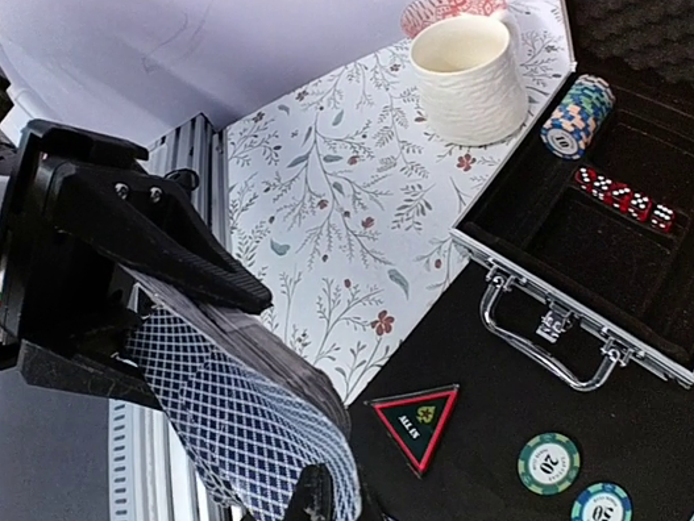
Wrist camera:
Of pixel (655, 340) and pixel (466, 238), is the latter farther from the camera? Yep.
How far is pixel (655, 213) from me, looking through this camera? About 27.2 cm.
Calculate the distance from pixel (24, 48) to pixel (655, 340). About 75.3 cm.
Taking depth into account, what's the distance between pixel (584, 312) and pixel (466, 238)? About 9.8 cm.
